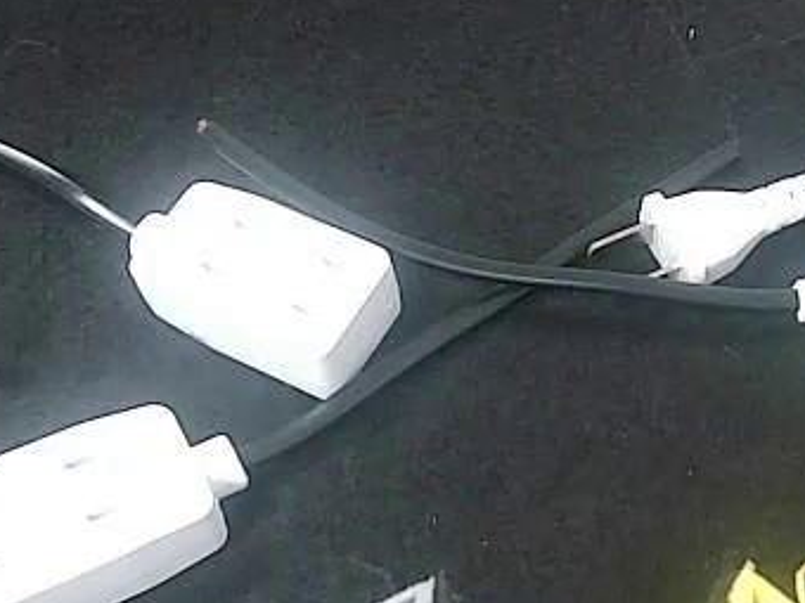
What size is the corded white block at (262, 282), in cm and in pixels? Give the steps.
Real span: about 5.5 cm
Edge pixels: (139, 226), (382, 337)
Span in pixels = sqrt((382 - 139)^2 + (337 - 226)^2) = 267 px
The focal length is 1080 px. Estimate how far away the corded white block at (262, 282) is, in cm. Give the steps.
Distance = focal length * real span / span in pixels = 1080 * 5.5 / 267 = 22.2 cm
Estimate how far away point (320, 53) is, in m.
0.27
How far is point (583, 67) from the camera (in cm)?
26.5
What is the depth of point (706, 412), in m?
0.22
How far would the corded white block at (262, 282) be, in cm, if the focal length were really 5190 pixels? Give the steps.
Distance = focal length * real span / span in pixels = 5190 * 5.5 / 267 = 106.9 cm
